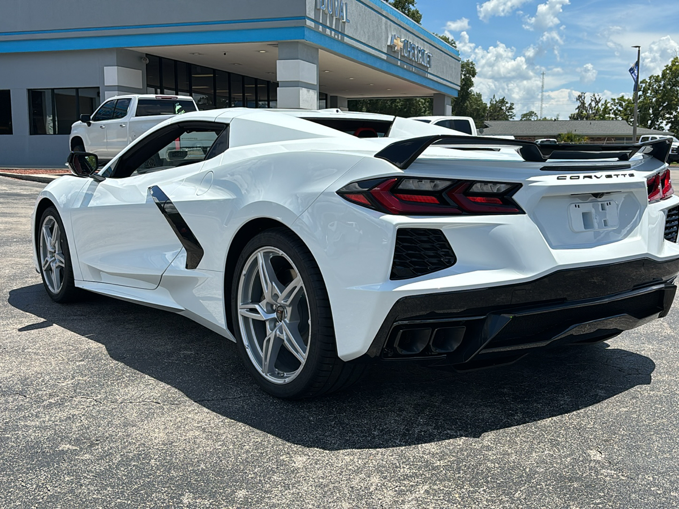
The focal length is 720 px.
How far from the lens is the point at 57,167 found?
931 inches

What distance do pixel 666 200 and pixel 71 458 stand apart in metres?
3.15

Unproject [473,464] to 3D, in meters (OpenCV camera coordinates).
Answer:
(0.53, 0.82, 2.82)

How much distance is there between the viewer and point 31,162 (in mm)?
26169

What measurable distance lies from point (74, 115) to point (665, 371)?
24704 mm

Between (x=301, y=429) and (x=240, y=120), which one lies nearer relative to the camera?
(x=301, y=429)

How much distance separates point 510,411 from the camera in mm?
3369

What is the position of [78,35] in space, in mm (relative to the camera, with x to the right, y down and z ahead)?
(-8701, -7289, 24099)

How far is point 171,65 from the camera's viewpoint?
26983 mm

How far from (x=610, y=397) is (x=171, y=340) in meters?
2.62

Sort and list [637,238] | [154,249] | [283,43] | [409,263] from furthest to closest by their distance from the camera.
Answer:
1. [283,43]
2. [154,249]
3. [637,238]
4. [409,263]

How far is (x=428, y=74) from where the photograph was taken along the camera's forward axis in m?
37.0

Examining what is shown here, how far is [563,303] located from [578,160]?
2.19ft

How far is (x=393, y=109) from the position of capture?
66.5 m

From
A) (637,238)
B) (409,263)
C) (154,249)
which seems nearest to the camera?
(409,263)

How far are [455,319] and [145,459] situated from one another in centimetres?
136

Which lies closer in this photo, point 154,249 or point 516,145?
point 516,145

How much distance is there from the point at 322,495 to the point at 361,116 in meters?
2.57

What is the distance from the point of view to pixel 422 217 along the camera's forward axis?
291 cm

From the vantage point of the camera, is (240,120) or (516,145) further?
(240,120)

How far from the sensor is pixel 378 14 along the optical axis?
28596 millimetres

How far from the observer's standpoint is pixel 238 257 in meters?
3.74

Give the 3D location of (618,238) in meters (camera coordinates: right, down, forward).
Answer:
(1.31, -0.07, 3.36)
